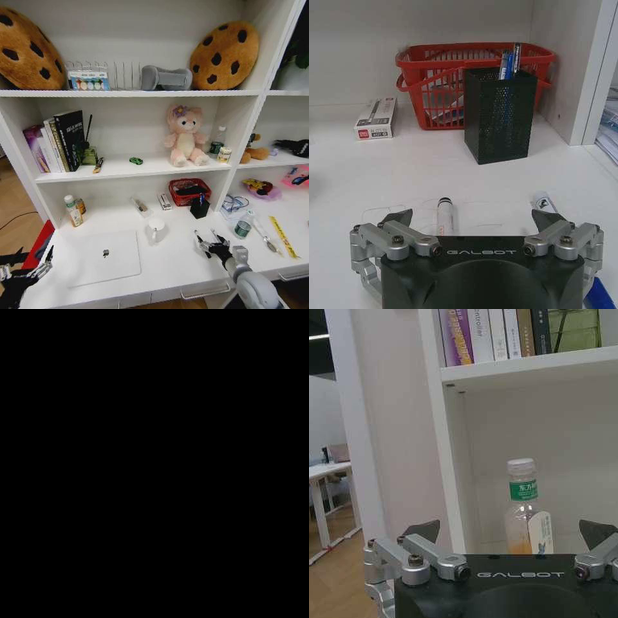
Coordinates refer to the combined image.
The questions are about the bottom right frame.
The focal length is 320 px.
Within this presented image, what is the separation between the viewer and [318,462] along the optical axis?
4516mm

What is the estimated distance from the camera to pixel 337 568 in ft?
8.62

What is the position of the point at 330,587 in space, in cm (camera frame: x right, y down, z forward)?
(-92.7, 86.6, 233.3)

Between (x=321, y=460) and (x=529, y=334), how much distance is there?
4.63 meters

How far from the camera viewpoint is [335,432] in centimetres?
582.1

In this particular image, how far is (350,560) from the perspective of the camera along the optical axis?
275.4 centimetres

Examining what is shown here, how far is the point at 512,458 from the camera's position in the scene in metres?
0.67

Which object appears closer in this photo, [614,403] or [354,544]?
[614,403]

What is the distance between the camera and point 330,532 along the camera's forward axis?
3622mm

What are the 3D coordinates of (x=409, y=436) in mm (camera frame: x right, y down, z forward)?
(-115, -59, 701)

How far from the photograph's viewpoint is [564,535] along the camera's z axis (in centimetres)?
67.2

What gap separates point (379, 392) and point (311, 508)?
158.86 inches

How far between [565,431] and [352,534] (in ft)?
10.36

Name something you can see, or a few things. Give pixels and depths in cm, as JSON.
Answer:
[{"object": "small bottle", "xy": [525, 508], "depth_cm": 45.5}]

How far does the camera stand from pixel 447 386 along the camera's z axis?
1.537 feet

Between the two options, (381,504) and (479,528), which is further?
(381,504)

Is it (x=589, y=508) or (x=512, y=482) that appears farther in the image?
(x=589, y=508)

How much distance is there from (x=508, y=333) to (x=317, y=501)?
9.408ft
